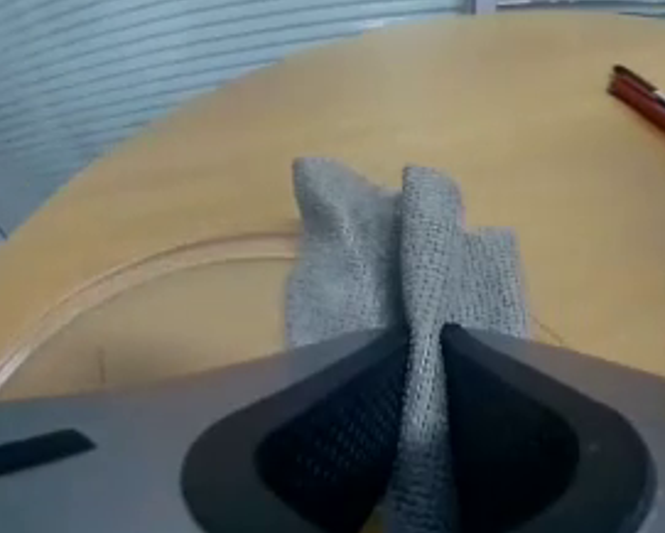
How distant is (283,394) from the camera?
7.8 centimetres

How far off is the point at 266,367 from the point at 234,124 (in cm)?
21.1

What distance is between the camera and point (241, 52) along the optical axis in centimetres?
48.4

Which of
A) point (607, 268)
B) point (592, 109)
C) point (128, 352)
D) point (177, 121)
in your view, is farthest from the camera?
point (177, 121)

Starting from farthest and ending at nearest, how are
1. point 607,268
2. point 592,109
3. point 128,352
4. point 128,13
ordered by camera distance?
point 128,13 > point 592,109 > point 128,352 > point 607,268

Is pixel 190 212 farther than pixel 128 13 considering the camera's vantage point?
No

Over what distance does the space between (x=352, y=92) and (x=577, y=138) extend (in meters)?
0.166

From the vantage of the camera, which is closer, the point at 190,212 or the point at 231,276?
the point at 231,276

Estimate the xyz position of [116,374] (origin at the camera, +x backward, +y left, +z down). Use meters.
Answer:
(-0.148, 0.084, 0.045)

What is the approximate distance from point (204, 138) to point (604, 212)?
0.250 m

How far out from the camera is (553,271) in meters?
0.137

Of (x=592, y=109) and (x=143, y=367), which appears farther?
(x=592, y=109)

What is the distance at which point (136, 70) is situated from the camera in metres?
0.506

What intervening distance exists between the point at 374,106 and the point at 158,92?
1.495 feet

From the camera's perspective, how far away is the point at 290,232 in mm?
178

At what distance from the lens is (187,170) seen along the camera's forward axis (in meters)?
0.229

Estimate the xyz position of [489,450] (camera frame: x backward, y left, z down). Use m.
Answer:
(-0.086, -0.035, 0.046)

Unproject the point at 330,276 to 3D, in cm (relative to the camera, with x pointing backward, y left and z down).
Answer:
(-13.9, 0.1, 0.4)

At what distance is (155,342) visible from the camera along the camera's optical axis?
15.4 cm

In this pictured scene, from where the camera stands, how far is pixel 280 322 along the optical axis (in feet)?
0.493

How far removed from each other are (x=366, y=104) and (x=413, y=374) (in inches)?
7.76

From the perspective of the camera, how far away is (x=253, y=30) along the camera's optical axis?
0.457 meters

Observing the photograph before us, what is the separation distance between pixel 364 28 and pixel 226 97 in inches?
11.19
